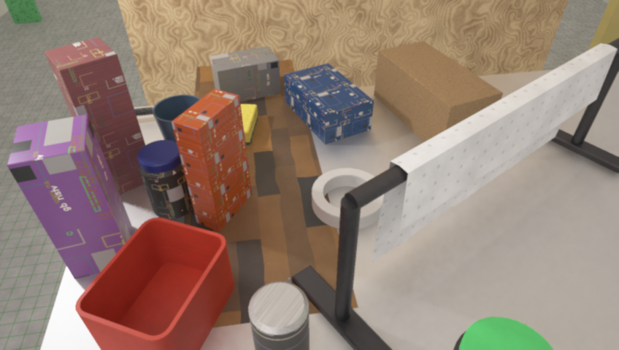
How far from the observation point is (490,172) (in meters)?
0.625

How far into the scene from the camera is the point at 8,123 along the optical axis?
234.2 centimetres

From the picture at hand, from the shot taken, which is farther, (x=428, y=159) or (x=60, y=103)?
(x=60, y=103)

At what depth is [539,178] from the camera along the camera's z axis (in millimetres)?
709

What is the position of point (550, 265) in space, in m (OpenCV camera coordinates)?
(0.315, 0.119, 0.579)

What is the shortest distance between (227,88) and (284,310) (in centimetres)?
57.6

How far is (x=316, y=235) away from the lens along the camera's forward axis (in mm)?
620

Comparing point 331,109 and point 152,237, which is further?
point 331,109

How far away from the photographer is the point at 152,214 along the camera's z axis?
25.80 inches

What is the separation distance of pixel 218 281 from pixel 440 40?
0.998 meters

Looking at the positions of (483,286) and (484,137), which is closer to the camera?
(484,137)

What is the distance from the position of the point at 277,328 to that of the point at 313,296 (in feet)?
0.550

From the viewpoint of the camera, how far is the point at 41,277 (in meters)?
1.593

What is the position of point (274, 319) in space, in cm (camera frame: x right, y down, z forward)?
(-2.9, 12.2, 37.4)

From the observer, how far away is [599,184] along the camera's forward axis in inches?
27.42

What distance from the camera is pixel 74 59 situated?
56.1 centimetres

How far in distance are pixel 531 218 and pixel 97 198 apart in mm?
583
